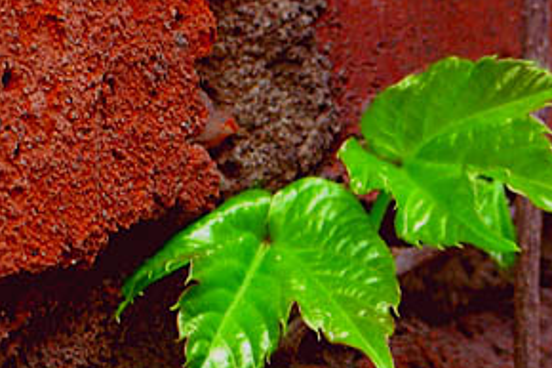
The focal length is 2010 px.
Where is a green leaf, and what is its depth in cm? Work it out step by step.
Pixel: (469, 149)
Edges: (347, 164), (549, 142)
Apparent size = sqrt((549 - 347)^2 + (164 - 142)^2) = 203 px
True size ≈ 3.7 cm
Distance from the camera = focal length * true size / apparent size = 2010 * 3.7 / 203 = 36.6 cm
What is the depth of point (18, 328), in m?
0.359
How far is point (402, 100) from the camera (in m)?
0.377
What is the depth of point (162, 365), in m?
0.383
